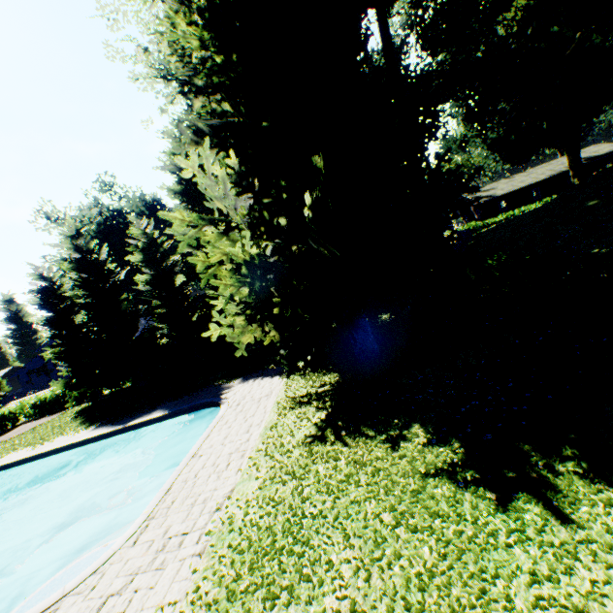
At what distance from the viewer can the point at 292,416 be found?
10470 mm

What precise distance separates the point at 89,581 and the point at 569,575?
851 cm

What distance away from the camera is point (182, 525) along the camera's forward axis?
280 inches

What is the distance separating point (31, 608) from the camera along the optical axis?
20.5ft

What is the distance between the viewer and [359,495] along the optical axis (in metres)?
6.05

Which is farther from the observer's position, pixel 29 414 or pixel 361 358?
pixel 29 414

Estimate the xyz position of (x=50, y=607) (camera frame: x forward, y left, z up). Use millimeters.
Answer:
(6139, 5068, -5985)

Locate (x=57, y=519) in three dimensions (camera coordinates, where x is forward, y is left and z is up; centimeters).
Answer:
(1453, 1168, -1002)

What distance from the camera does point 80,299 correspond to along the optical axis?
23.3 m

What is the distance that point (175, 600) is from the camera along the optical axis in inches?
206

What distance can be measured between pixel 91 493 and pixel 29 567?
4291mm

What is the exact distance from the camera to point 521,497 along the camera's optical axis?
481 centimetres

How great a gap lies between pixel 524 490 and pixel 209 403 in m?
13.5

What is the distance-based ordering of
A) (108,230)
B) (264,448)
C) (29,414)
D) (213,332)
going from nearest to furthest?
(264,448) < (213,332) < (29,414) < (108,230)

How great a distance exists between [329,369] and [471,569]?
952 centimetres

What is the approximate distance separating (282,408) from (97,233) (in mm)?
38460

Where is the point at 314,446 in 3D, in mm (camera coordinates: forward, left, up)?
(8277, -218, -3756)

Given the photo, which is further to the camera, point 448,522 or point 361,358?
point 361,358

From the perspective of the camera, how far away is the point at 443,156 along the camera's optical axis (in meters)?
8.84

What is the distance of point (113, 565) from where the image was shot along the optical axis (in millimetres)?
6634

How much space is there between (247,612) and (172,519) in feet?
12.3

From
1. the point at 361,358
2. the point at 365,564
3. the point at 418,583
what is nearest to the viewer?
the point at 418,583

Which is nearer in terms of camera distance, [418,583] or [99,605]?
[418,583]
